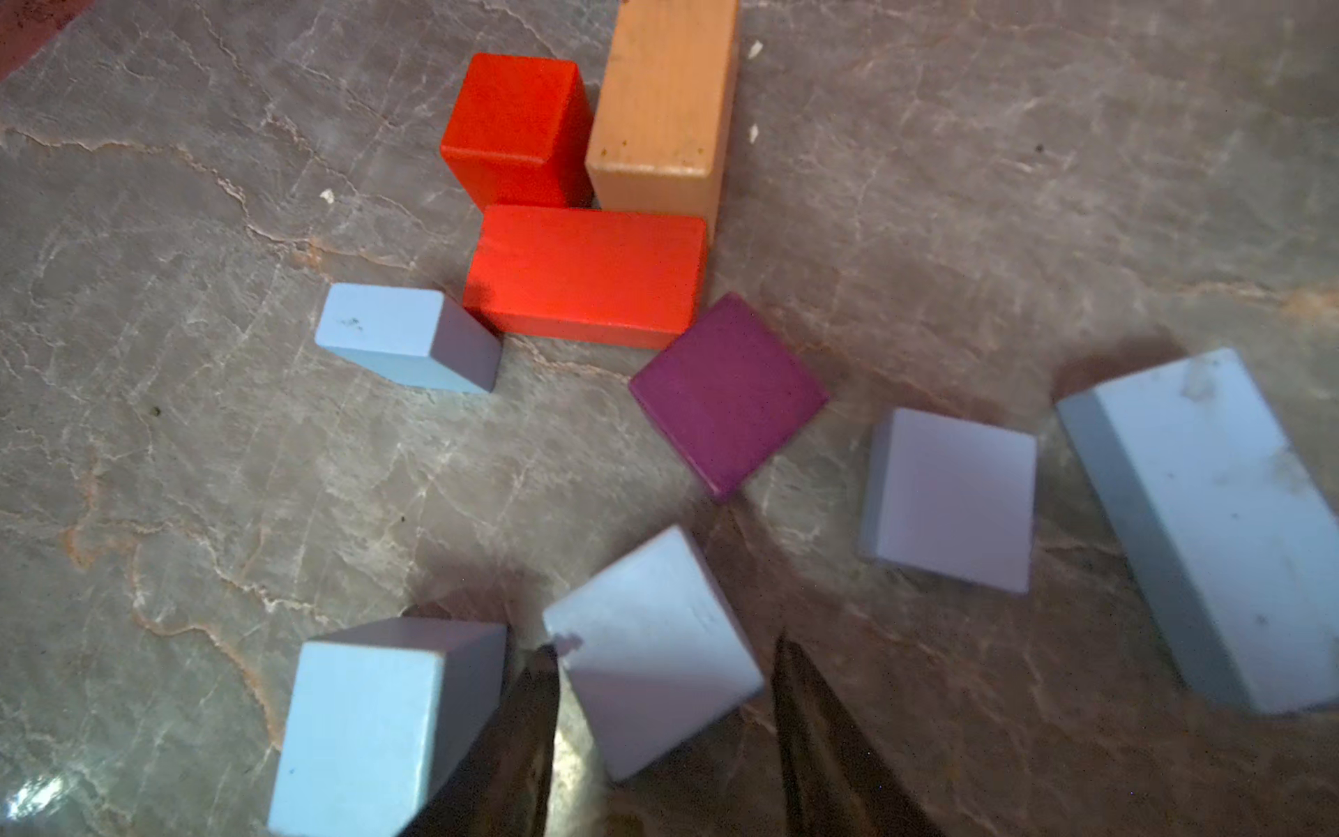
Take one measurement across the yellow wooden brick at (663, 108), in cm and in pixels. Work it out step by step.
True size ≈ 3.1 cm
Opposite edges: (598, 100), (729, 118)
Apparent size = √((729 − 598)² + (118 − 100)²) = 132 px
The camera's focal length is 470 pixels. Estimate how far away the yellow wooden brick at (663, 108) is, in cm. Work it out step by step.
Depth = focal length × true size / apparent size = 470 × 3.1 / 132 = 11.0 cm
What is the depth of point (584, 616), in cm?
8.9
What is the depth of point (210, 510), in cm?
13.2
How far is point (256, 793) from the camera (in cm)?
11.3
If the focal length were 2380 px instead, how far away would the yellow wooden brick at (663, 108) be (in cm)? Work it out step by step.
Depth = focal length × true size / apparent size = 2380 × 3.1 / 132 = 55.9 cm
